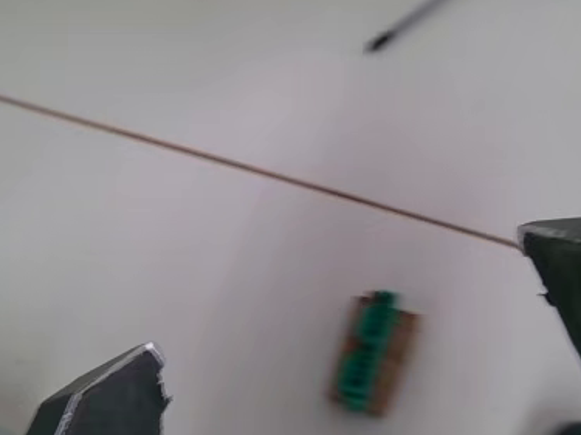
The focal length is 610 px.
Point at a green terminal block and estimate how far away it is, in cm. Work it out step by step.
Pixel: (378, 318)
Opposite edges: (348, 408), (385, 291)
Apparent span = sqrt((385 - 348)**2 + (408 - 291)**2) = 123 px
Real span ~ 4.6 cm
Depth = focal length * real span / apparent span = 610 * 4.6 / 123 = 22.8 cm
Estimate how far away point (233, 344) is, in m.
0.231
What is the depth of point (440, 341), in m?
0.233
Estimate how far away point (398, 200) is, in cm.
26.4
